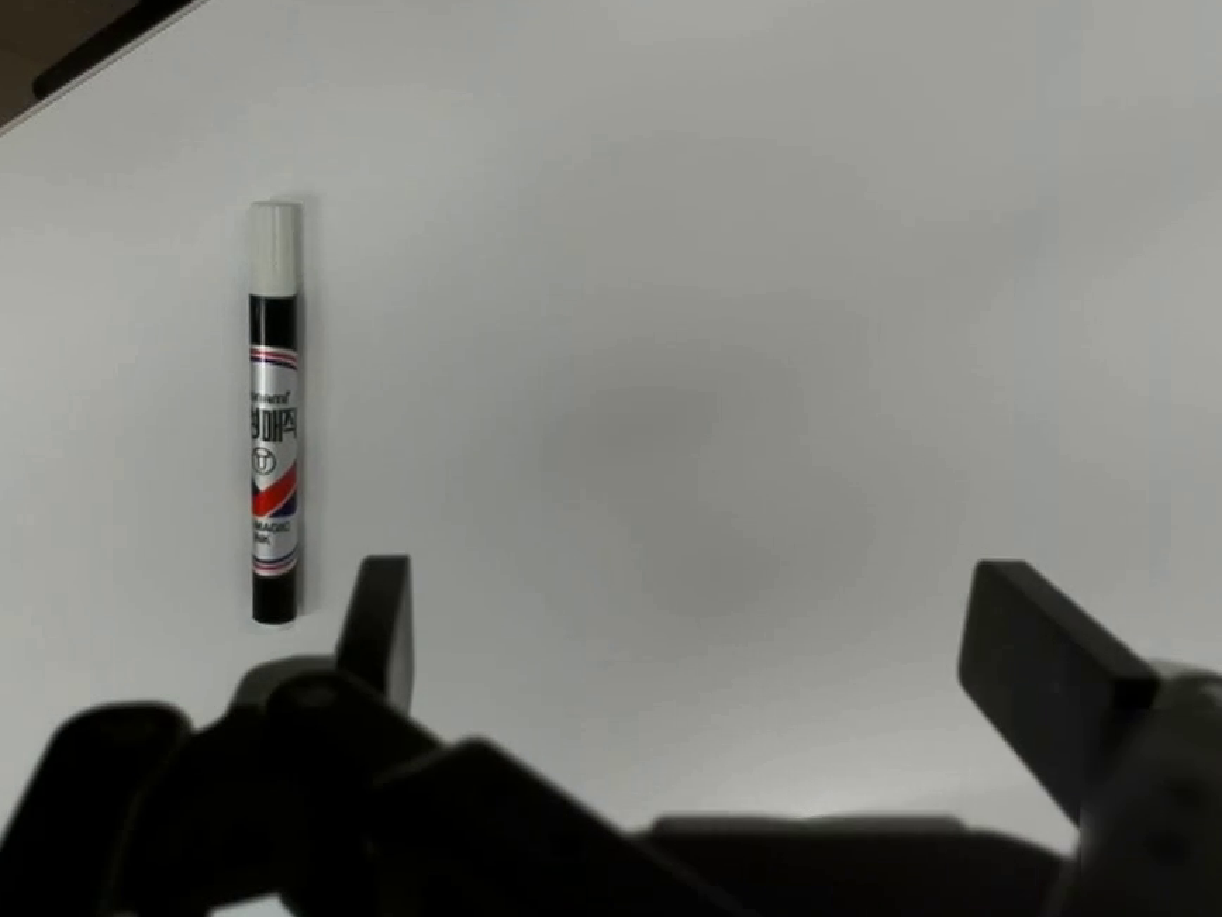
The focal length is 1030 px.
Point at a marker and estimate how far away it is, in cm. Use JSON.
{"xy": [273, 213], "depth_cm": 32.3}
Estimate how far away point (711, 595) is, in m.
0.37
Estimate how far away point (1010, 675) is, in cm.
14.6
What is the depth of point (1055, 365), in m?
0.34
